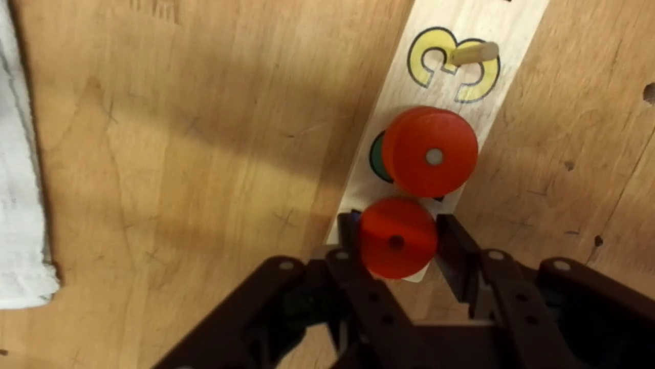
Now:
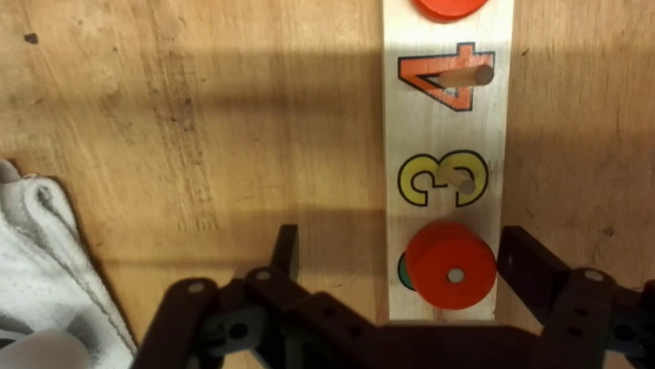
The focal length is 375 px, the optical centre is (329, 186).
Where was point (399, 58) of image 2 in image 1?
out of view
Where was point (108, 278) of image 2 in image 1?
[27, 39]
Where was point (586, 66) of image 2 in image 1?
out of view
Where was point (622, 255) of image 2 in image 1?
[572, 194]
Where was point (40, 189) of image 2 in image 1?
out of view
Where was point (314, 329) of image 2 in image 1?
on the gripper
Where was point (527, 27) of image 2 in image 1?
out of view
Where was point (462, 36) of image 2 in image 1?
out of view
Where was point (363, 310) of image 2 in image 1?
[307, 172]
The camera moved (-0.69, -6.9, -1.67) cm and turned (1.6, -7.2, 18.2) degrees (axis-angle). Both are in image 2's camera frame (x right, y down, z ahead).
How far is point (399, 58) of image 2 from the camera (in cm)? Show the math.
In image 1: out of view, so can't triangulate
Depth by eye ≈ 16.8 cm
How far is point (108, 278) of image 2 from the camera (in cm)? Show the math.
In image 1: (27, 39)
Lens distortion: small
With the camera's turn undone = (27, 39) rotated by (-1.6, 7.2, -18.2) degrees = (74, 148)
Disparity in y = 148 - 278 = -130 px
Pixels from centre = 148 - 186 = -38 px
Depth = (focal length * move down - pixels from centre * move ahead) / disparity = (375 * (-6.9) - (-38) * (-1.67)) / (-130) = (-2587.5 - 63.46) / (-130) = -2650.96 / (-130) = 20.4 cm
